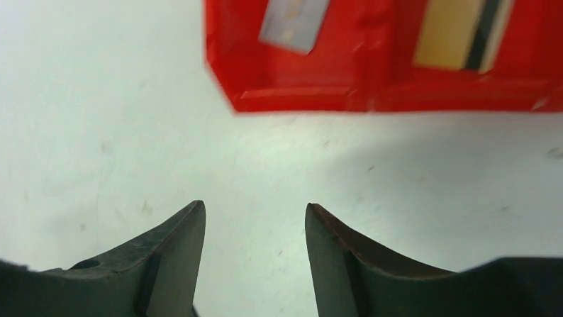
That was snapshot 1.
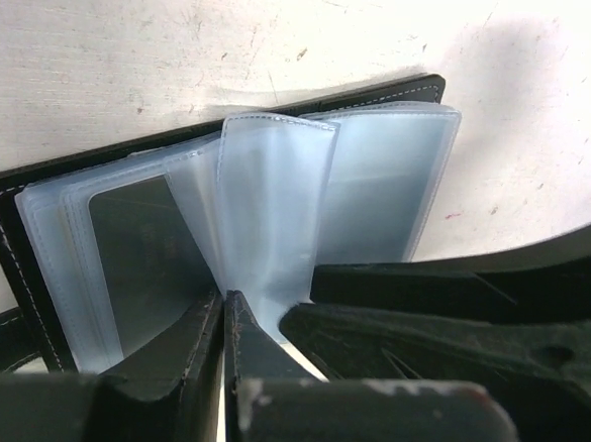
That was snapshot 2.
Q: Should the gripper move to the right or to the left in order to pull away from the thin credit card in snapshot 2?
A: Right.
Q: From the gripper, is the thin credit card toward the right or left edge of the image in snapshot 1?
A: Right.
